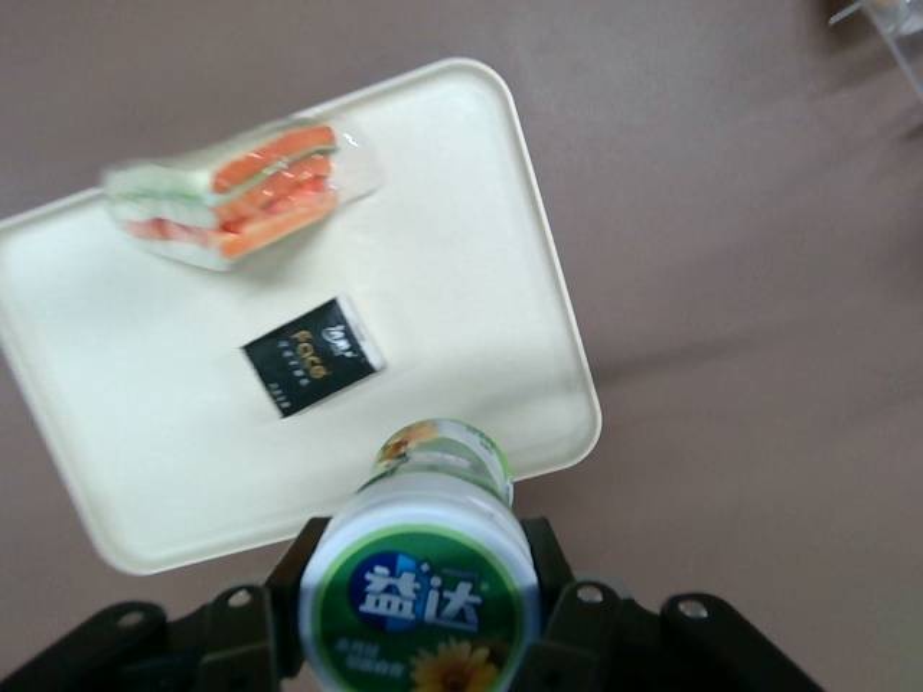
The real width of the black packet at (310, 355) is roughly 3 inches.
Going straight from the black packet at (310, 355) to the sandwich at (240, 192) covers 4 inches.
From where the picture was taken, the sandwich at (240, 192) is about 11 inches away.
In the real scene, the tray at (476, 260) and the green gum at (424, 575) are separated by 10 inches, point to point.
